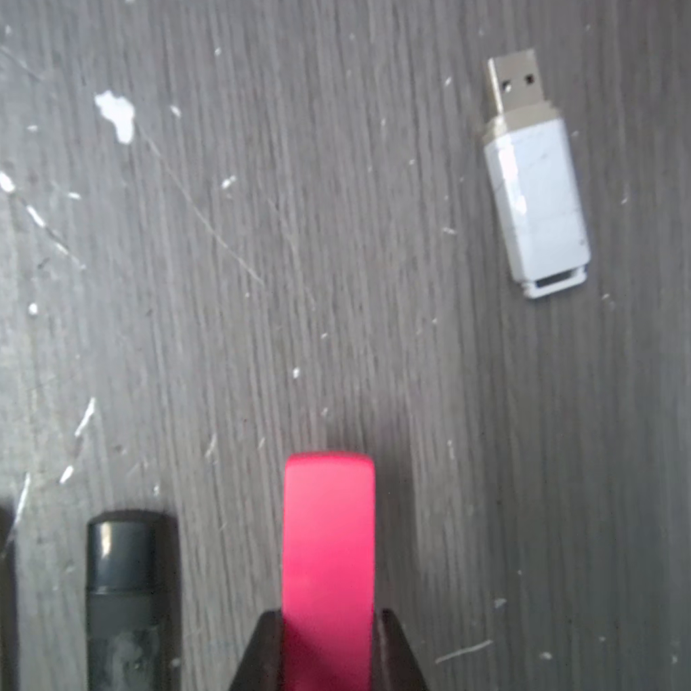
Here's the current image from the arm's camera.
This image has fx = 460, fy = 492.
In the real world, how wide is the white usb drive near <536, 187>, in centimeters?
Roughly 2.0 cm.
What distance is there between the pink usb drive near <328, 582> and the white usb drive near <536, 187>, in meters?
I get 0.096 m.
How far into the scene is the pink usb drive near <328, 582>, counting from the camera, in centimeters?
The depth is 8.5 cm.
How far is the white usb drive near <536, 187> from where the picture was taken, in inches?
Close to 4.3 in.
